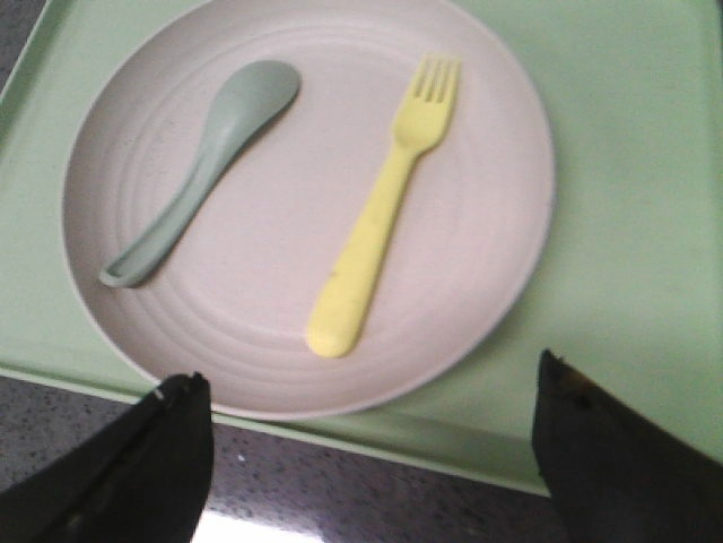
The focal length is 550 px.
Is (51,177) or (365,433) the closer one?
(365,433)

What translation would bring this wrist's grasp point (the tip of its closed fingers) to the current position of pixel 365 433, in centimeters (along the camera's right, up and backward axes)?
(0.0, -4.2, -11.8)

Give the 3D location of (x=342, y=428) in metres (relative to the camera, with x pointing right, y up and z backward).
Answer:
(-0.006, -0.071, -0.235)

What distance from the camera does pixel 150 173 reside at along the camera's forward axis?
0.294 meters

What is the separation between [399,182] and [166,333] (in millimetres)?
130

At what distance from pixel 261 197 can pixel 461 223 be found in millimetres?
101

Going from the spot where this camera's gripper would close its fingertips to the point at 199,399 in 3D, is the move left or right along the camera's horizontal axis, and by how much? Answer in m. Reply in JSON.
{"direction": "left", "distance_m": 0.034}

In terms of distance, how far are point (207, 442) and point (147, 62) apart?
0.804 ft

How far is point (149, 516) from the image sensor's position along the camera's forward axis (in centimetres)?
8.9

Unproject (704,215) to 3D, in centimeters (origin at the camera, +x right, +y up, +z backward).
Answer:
(15.3, 1.9, -24.9)

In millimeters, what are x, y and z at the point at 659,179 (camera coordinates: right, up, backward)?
(139, 36, -259)

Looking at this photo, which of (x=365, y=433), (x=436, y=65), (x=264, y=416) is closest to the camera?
(x=264, y=416)

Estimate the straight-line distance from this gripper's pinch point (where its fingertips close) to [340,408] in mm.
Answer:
95

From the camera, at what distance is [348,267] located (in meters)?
0.255

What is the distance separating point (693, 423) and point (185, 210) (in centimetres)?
24.3

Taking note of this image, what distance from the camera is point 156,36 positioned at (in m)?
0.297

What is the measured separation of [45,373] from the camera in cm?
26.6

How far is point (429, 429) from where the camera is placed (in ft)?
0.761

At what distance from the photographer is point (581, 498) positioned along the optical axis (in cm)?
9.5

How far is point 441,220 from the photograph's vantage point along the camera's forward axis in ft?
0.874

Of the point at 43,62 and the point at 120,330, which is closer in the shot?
the point at 120,330

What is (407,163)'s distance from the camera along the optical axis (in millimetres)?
273

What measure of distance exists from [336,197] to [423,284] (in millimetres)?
63

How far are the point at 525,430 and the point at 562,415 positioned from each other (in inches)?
5.38

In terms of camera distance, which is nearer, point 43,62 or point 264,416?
point 264,416

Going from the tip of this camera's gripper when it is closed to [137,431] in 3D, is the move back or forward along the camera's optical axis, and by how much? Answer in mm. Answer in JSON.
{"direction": "back", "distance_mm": 28}

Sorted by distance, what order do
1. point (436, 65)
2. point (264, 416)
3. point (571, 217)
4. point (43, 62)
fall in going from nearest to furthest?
point (264, 416), point (571, 217), point (436, 65), point (43, 62)
